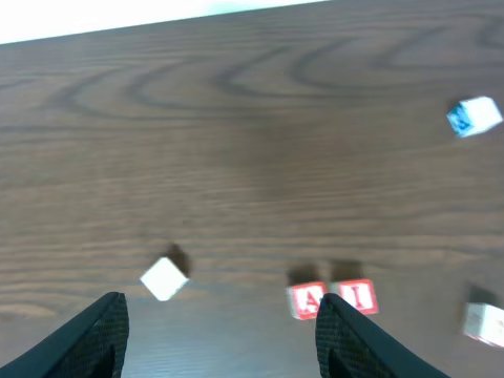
**To slide the plain pale cube at [164, 278] away from the block at [474, 116], which way do I push it, right or left, from the camera's view?**
left

**Which way would a fan aimed from the plain pale cube at [164, 278] at the block at [474, 116] push the air, right or left as seen by the camera?**
right

